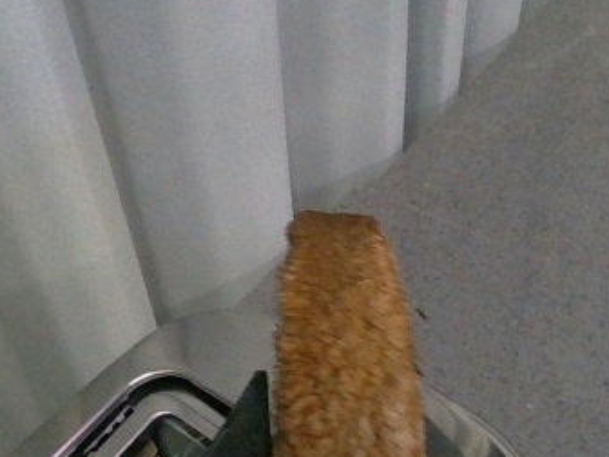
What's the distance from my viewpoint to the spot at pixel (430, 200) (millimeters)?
around 571 millimeters
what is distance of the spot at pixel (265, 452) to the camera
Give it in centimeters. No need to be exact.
around 8 centimeters
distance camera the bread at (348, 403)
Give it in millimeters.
around 76 millimeters
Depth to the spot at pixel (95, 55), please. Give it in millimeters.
around 393 millimeters
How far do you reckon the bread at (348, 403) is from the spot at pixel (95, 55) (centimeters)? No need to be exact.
around 36 centimeters
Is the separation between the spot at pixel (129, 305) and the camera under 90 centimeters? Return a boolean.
true
